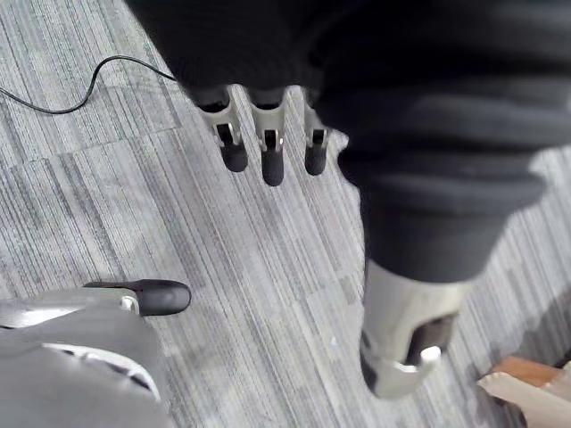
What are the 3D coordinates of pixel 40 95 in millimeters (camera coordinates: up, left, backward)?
(237, 476, -504)

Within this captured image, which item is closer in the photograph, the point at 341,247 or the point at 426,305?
the point at 426,305

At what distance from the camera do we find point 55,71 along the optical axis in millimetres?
515

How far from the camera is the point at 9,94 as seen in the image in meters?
0.489

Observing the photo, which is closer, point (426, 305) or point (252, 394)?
point (426, 305)

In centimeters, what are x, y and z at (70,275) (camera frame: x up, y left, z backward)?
(-9.9, 40.9, -49.6)

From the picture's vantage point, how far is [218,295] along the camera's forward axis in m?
0.571

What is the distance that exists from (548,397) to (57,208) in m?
1.081

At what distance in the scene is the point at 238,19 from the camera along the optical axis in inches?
2.66

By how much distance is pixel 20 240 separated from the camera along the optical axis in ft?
1.567

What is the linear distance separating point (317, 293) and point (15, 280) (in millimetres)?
573

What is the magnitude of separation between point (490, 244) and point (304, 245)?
57.5 cm

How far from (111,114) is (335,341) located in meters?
0.688

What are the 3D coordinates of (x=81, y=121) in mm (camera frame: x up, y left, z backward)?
(194, 409, -522)

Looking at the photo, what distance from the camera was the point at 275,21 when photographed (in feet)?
0.214

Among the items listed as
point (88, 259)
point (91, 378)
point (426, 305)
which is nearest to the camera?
point (426, 305)

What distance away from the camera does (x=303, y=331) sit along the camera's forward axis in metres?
0.623

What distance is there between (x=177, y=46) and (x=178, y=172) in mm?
532

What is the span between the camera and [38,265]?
48.3 centimetres

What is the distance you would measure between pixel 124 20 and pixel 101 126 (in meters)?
0.237

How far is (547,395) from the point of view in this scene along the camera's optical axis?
1.926 ft

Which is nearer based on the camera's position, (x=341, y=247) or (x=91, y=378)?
(x=91, y=378)

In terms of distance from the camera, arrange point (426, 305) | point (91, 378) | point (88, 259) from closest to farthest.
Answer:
1. point (426, 305)
2. point (91, 378)
3. point (88, 259)
